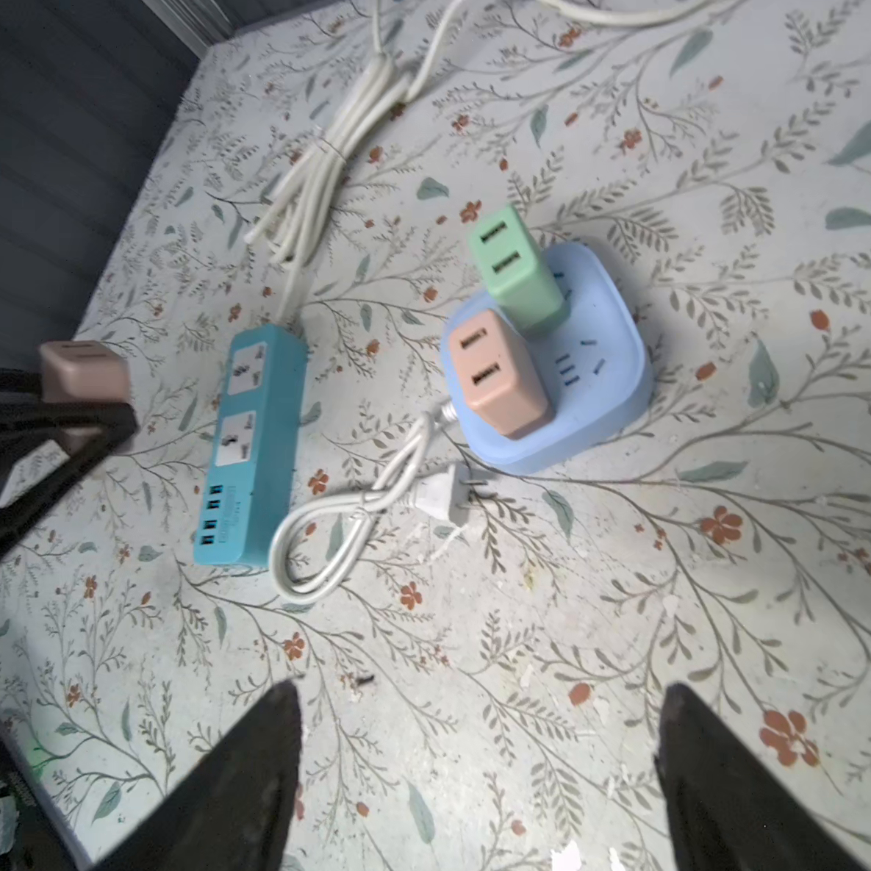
What is the depth value of the pale blue square socket block near <591, 357>? Round it. Don't use digits.
Answer: Twenty-three centimetres
Is the breadth of the green plug near <522, 287> smaller than 5 centimetres? (Y/N)
Answer: Y
Work out how far the pale blue square socket block near <591, 357> is from the green plug near <522, 287>. Round it. Don't use digits.
Answer: Five centimetres
